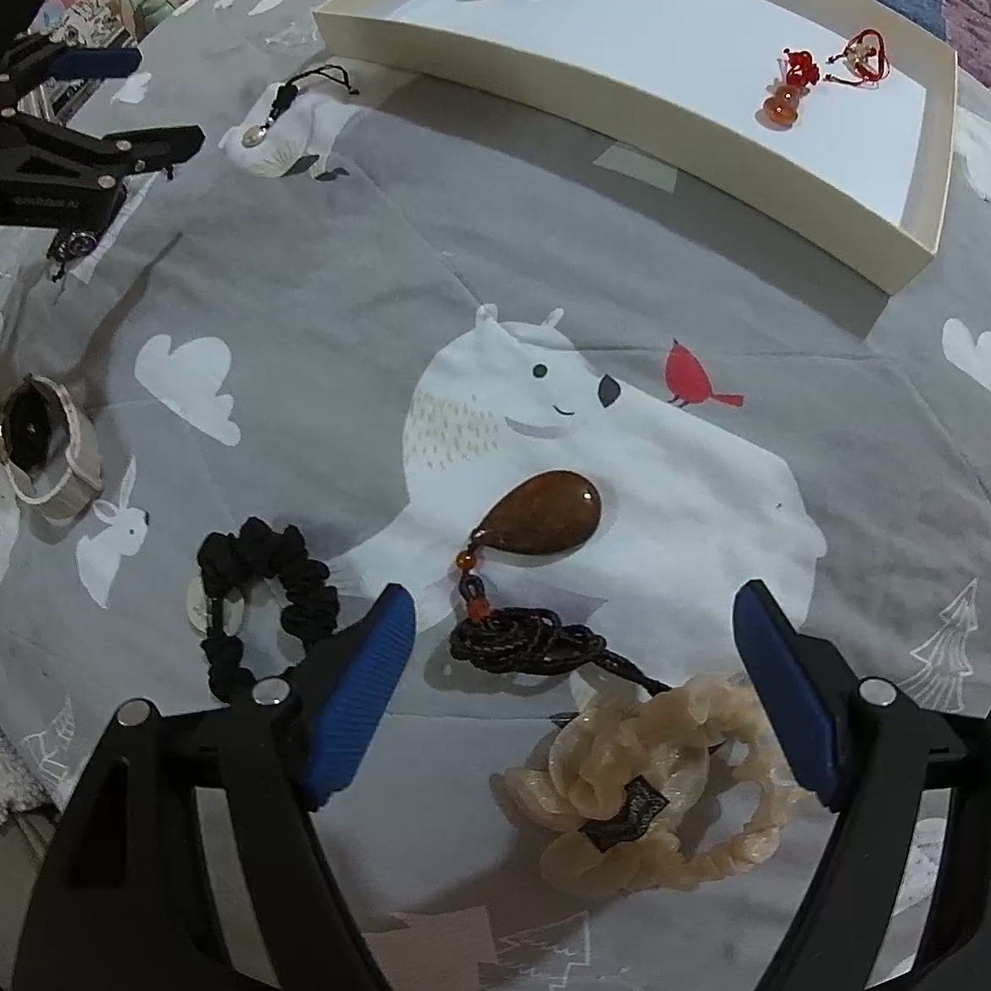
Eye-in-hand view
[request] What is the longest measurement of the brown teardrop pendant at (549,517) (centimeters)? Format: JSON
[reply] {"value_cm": 3.4}
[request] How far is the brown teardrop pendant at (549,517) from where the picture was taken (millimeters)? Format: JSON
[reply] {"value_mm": 153}
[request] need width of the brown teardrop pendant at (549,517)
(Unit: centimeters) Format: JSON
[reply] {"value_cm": 2.4}
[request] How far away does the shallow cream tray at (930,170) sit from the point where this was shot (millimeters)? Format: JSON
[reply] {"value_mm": 189}
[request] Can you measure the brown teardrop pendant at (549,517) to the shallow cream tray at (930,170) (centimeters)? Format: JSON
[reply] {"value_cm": 24.9}
